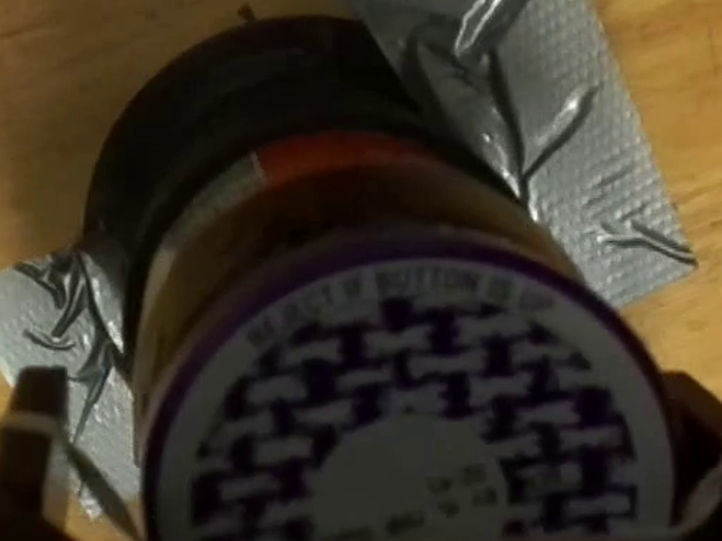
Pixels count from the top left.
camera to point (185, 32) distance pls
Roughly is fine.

24 cm

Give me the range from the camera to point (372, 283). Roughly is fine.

13 cm

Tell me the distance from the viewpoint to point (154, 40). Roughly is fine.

24 cm

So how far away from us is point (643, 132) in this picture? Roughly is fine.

27 cm

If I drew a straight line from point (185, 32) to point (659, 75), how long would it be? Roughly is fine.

11 cm

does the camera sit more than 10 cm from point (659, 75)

yes

